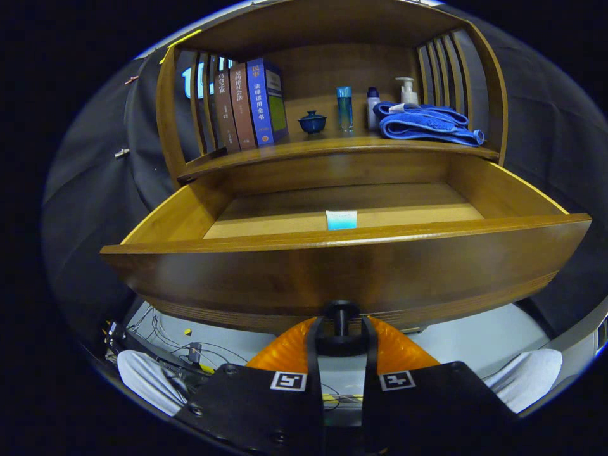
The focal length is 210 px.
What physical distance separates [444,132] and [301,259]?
0.33 metres

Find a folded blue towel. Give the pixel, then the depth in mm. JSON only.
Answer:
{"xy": [425, 123], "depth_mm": 252}

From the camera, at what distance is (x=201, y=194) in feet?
1.16

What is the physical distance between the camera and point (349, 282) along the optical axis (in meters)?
0.12

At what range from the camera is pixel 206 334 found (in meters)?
0.92

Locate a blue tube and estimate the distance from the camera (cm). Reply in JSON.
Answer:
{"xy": [344, 109], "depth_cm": 43.7}

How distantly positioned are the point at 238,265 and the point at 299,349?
67 mm

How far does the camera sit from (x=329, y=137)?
0.38 m

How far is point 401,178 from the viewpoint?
0.39 m

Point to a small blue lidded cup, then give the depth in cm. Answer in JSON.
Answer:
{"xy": [312, 121], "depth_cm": 45.2}

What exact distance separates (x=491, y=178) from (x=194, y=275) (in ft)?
1.31

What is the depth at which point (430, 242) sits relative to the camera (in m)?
0.10

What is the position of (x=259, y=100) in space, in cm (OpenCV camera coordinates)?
(-12.2, -33.7, 38.8)

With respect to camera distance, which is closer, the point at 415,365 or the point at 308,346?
the point at 415,365

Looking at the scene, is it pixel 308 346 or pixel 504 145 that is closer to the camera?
pixel 308 346

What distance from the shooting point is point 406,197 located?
1.140 ft

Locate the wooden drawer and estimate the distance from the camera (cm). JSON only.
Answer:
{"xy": [346, 266], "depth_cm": 11.1}

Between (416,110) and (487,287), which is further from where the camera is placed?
(416,110)

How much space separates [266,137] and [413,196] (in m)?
0.36

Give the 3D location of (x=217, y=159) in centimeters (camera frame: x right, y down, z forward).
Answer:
(-18.6, -16.2, 38.5)

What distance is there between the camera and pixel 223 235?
1.147 ft
